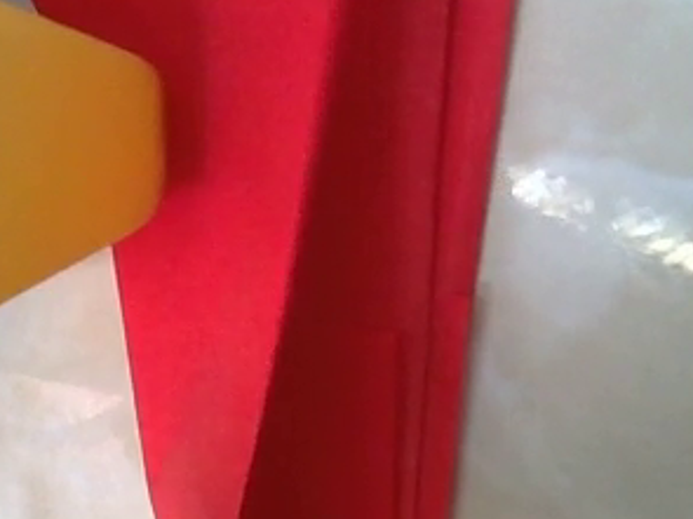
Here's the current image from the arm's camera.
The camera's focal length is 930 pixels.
(1) What depth would a depth sensor at the camera report for point <628, 447> (millimeters)? Digits only.
Solution: 75
(2) Which is further into the scene, point <12, 123> or point <165, 379>?
Solution: point <165, 379>
(3) Can you tell me whether point <90, 320> or point <433, 421> is closer to the camera?
Solution: point <433, 421>
